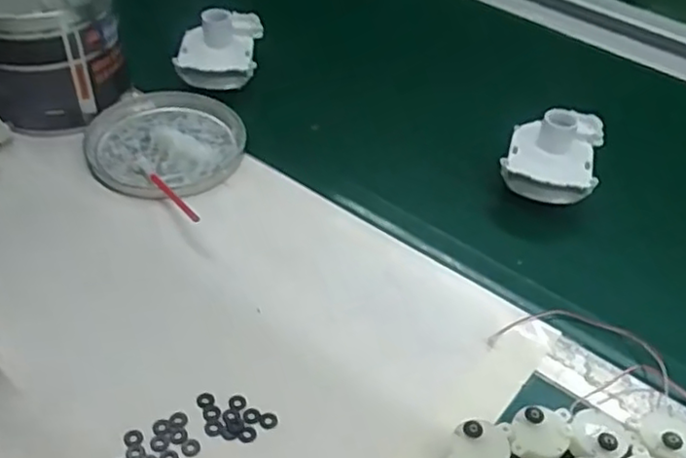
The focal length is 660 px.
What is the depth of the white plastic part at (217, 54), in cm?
61.4
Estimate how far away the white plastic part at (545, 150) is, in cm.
54.0
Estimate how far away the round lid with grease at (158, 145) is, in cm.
55.9
